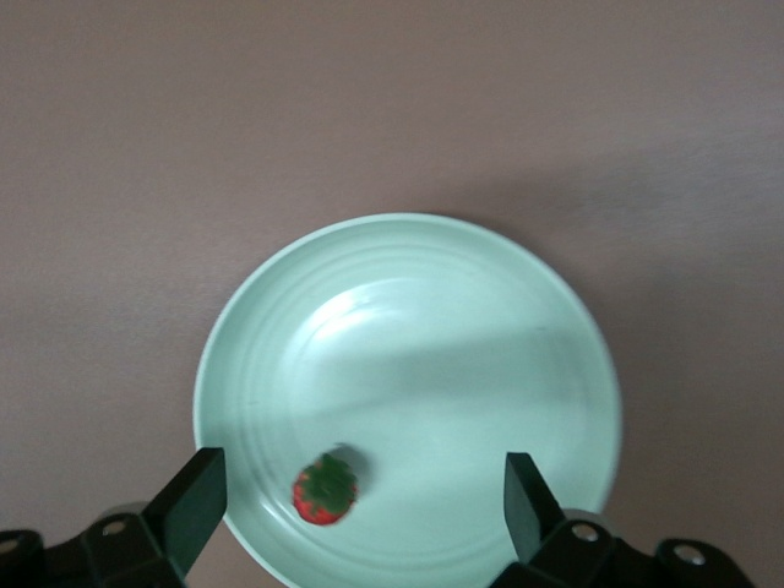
### The plate located at 430,343 within 1.6 inches of the fingers' ends?
nope

